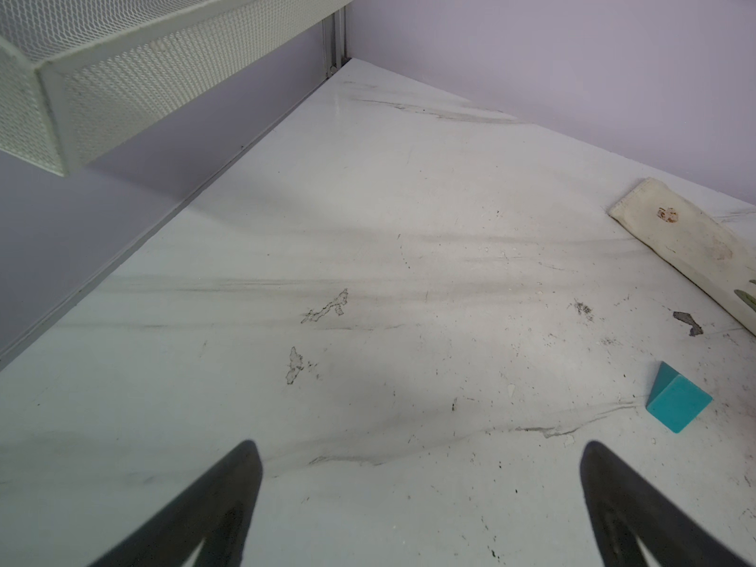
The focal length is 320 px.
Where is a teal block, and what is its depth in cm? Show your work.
Position in the image: (679, 400)
Opposite edges: (658, 419), (688, 379)
Apparent span = √((688 − 658)² + (419 − 379)²) = 50 px
True span ≈ 4.0 cm
Depth = focal length × true span / apparent span = 320 × 4.0 / 50 = 25.6 cm
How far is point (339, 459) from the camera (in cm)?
22.3
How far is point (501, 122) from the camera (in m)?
0.50
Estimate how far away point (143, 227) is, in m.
0.33
